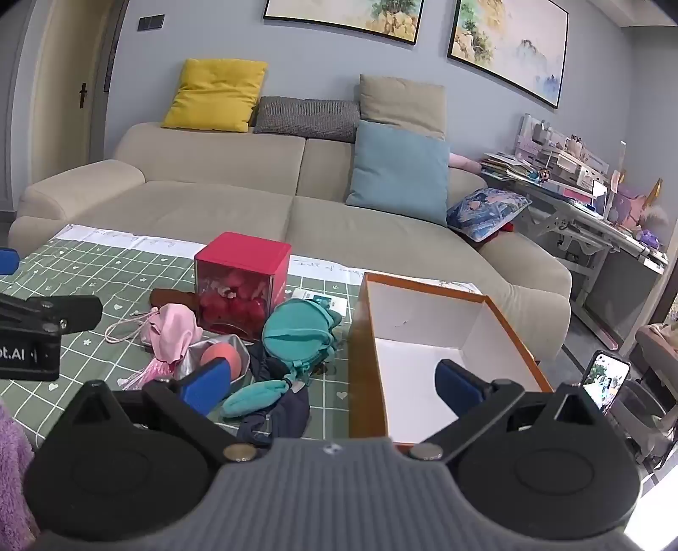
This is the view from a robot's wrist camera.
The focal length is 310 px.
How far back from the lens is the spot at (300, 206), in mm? 1102
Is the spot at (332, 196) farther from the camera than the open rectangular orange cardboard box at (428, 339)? yes
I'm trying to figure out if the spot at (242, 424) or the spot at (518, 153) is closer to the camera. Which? spot at (242, 424)
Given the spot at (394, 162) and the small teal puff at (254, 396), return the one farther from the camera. spot at (394, 162)
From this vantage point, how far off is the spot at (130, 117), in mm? 1296
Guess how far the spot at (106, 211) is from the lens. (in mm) 796
